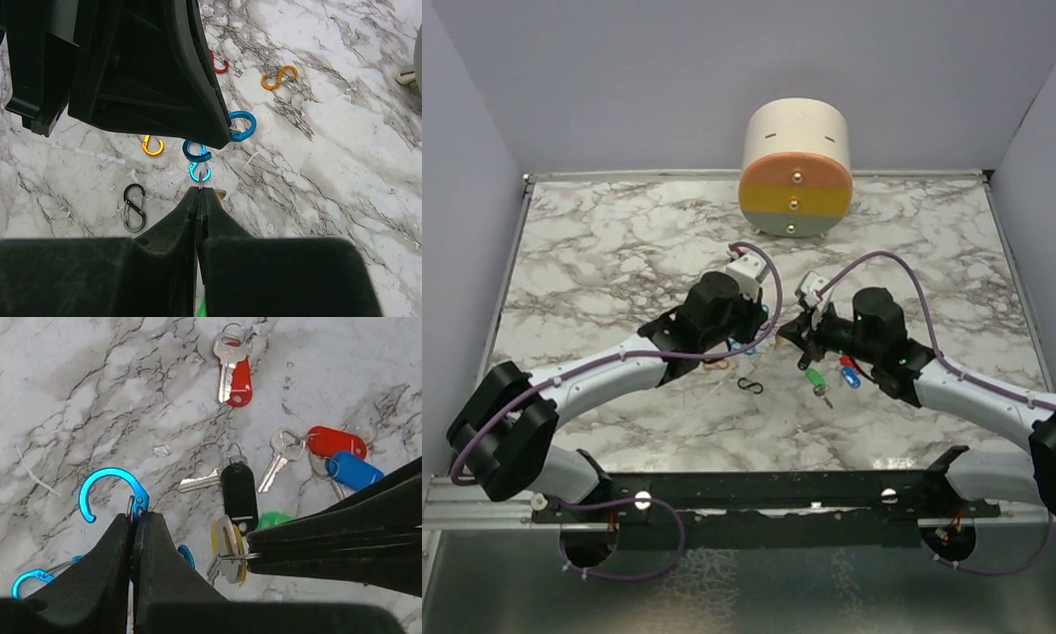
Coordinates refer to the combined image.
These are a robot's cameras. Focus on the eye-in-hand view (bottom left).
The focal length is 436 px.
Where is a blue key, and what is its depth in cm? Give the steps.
Location: (355, 470)
Edge pixels: (345, 486), (359, 459)
Size in the image = sqrt((359 - 345)**2 + (486 - 459)**2) = 30 px
Real size ~ 2.2 cm
Distance = focal length * real size / size in the image = 436 * 2.2 / 30 = 32.0 cm
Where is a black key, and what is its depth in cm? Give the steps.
Location: (239, 492)
Edge pixels: (223, 501), (256, 495)
Size in the image = sqrt((256 - 223)**2 + (501 - 495)**2) = 34 px
Real size ~ 2.3 cm
Distance = focal length * real size / size in the image = 436 * 2.3 / 34 = 29.5 cm
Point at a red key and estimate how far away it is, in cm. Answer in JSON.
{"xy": [334, 439], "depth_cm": 31.2}
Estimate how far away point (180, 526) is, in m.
0.28
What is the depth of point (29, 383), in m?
0.28
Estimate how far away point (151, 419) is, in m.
0.29
